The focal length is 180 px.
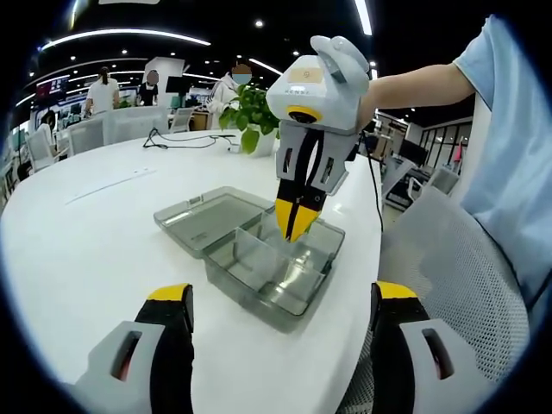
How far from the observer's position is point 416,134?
4486 millimetres

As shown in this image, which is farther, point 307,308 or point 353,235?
point 353,235

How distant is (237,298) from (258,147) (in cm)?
59.1

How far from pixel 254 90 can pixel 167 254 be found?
2.182 feet

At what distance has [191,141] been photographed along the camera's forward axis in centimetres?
78.9

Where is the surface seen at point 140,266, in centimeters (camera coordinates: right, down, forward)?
(-17.4, 7.6, 16.6)

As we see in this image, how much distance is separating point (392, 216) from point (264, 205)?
2609 mm

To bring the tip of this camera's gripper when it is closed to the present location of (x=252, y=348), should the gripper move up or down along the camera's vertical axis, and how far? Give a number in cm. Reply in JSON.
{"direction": "down", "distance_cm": 7.2}

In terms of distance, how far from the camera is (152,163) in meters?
0.455

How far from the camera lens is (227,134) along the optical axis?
106.6 centimetres

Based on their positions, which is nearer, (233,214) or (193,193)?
(233,214)

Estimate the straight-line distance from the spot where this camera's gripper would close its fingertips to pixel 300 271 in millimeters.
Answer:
64

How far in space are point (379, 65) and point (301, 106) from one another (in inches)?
178.60

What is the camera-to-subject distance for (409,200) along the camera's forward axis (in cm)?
244.0

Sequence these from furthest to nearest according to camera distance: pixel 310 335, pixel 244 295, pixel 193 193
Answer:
pixel 193 193 → pixel 244 295 → pixel 310 335

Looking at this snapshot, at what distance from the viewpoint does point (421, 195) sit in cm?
30.3

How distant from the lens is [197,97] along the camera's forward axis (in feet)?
12.782

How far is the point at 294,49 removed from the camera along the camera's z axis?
3138 mm

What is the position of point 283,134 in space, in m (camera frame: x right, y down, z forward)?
(0.003, -0.075, 0.182)

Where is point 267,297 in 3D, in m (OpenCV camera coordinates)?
(-0.014, 0.101, 0.184)

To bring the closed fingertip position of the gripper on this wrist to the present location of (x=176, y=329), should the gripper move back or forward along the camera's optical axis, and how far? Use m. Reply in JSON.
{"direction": "back", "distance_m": 0.058}

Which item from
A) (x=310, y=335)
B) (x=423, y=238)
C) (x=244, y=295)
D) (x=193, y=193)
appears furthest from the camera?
(x=193, y=193)

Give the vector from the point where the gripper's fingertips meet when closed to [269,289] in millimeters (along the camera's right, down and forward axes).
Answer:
(-16, 38, 79)

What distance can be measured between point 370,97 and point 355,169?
81.2 cm

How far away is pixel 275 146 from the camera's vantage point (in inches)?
38.34

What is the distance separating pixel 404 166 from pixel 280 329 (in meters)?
1.480

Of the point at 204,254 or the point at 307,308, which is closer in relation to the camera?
the point at 307,308
